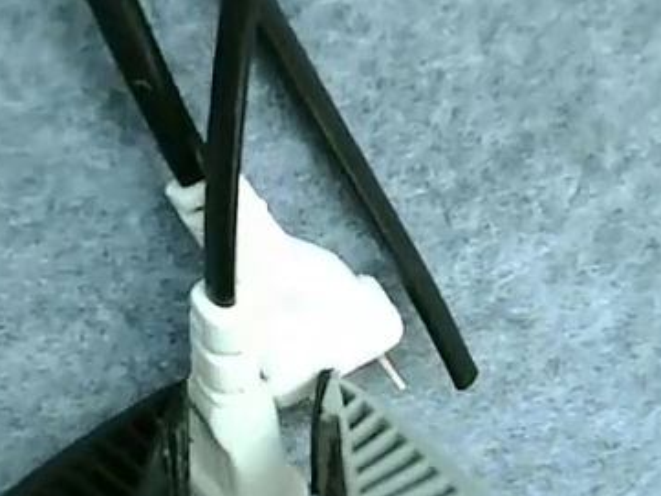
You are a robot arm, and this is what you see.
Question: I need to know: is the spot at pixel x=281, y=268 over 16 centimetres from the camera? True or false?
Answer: false

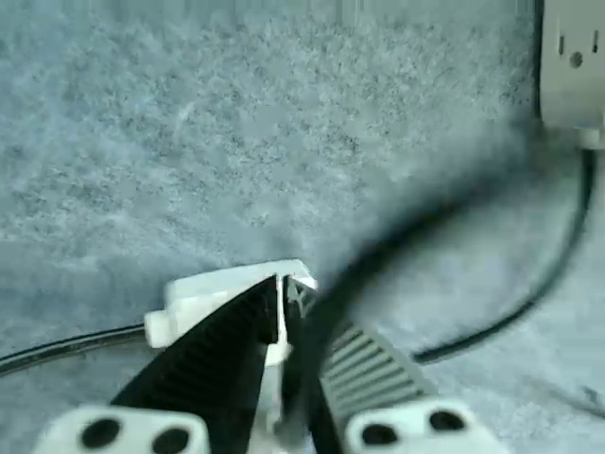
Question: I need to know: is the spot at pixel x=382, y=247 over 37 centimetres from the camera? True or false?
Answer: false

